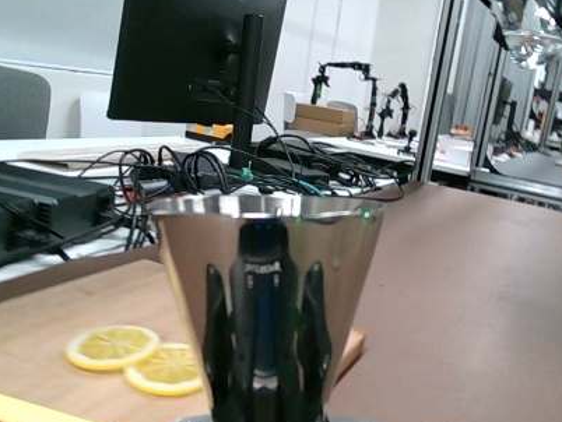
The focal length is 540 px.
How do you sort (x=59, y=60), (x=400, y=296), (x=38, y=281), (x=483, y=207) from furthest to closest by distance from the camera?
1. (x=59, y=60)
2. (x=483, y=207)
3. (x=400, y=296)
4. (x=38, y=281)

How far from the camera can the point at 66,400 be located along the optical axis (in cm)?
30.9

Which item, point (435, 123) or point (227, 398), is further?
point (435, 123)

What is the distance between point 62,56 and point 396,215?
7.183 feet

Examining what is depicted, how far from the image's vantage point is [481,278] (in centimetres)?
68.7

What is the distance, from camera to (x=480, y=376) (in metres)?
0.433

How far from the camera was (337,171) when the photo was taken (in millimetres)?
1285

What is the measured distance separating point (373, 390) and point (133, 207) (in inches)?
17.21

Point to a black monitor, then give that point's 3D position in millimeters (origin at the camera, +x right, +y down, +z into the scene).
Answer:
[193, 34], at (-165, -337, 1027)

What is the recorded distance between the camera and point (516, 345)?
19.61 inches

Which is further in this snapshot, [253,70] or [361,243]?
[253,70]

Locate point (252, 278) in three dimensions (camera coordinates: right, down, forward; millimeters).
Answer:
(-4, 10, 84)

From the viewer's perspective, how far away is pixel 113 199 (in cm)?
70.2

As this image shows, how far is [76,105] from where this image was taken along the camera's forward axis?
2.673m

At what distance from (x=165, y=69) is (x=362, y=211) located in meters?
0.957

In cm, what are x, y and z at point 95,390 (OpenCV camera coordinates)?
(-10.6, 10.3, 32.2)

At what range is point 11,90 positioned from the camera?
179.7cm
